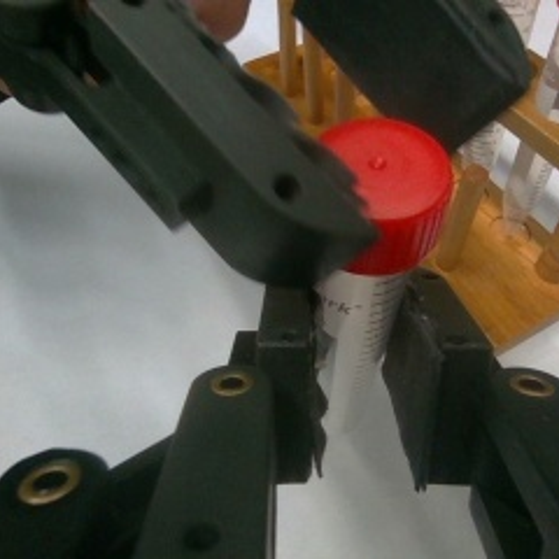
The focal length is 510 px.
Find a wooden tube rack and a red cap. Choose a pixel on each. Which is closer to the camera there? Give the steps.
Wooden tube rack: pixel (520, 280), depth: about 22.8 cm
Red cap: pixel (397, 159), depth: about 7.0 cm
Compare the depths: 7.0 < 22.8
Answer: red cap
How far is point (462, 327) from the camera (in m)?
0.080
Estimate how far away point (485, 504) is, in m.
0.074
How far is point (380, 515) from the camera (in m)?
0.187
